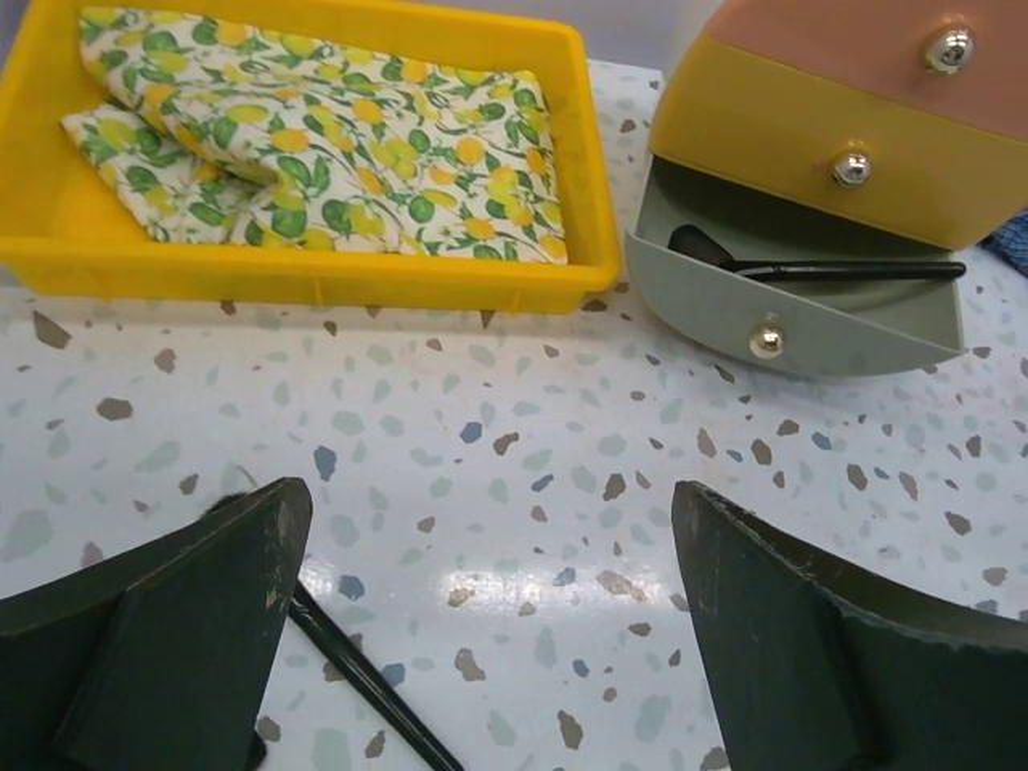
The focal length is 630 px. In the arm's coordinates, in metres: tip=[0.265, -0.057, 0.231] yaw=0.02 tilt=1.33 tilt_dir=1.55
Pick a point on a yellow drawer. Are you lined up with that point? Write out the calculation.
Yellow drawer: at (762, 124)
Going straight down, the gripper lands at: (440, 620)
Offset right in the image ≈ 0.160 m
Offset up in the image ≈ 0.251 m
Image right, in the arm's axes = (cos(yaw), sin(yaw)) = (cos(0.02), sin(0.02)) = (1.000, 0.020)
Image up, in the arm's axes = (-sin(yaw), cos(yaw)) = (-0.020, 1.000)
Move = offset right × image right + offset up × image up = 0.160 × (1.000, 0.020) + 0.251 × (-0.020, 1.000) = (0.155, 0.254) m
Goal = tip + move = (0.265, -0.057) + (0.155, 0.254) = (0.420, 0.197) m
Length of the move = √(0.155² + 0.254²) = 0.298 m
Lined up (within 0.02 m)? 0.298 ≥ 0.02, so no
